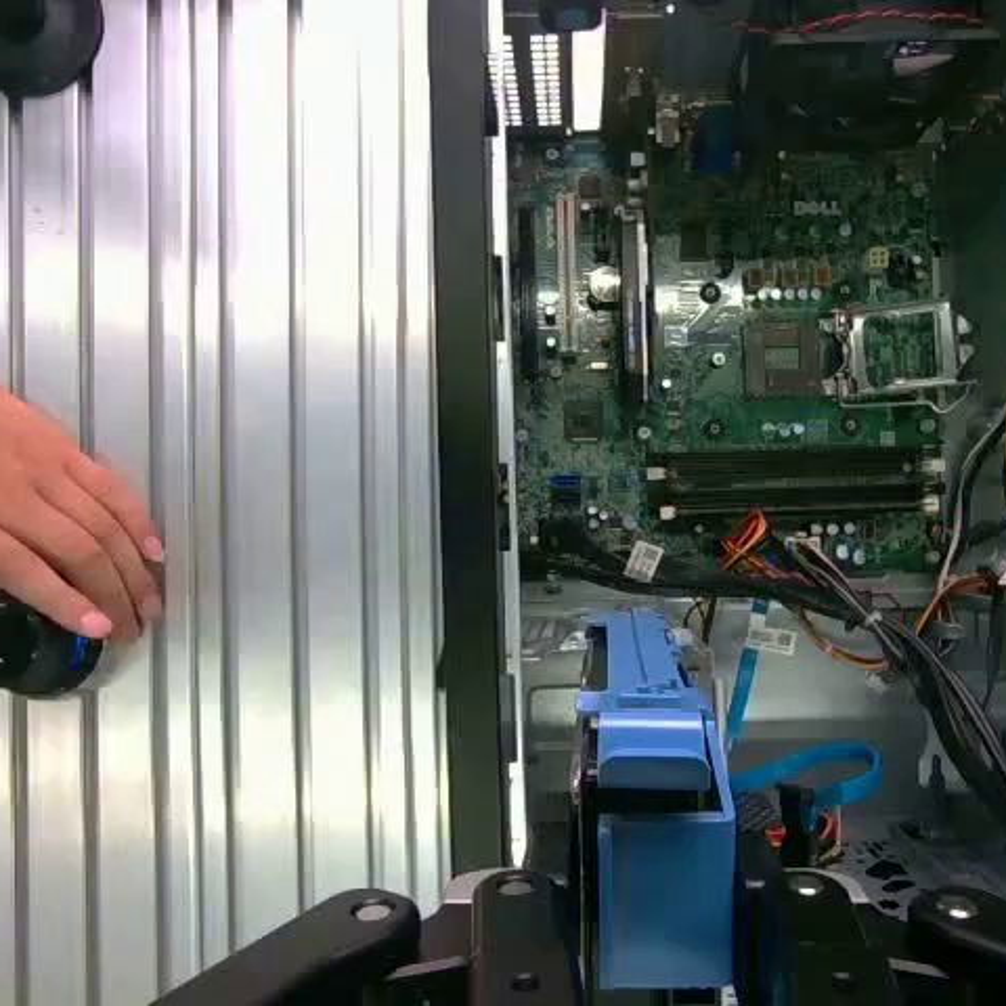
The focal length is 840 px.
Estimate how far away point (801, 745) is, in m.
0.469
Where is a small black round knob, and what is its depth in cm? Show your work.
Position in the image: (17, 650)
Endpoints: (6, 688), (41, 615)
Size in the image = sqrt((41 - 6)**2 + (688 - 615)**2) = 81 px
Actual size ~ 4.0 cm
Depth = focal length * actual size / size in the image = 840 * 4.0 / 81 = 41.5 cm
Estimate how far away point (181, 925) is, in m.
0.463
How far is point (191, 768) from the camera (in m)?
0.465
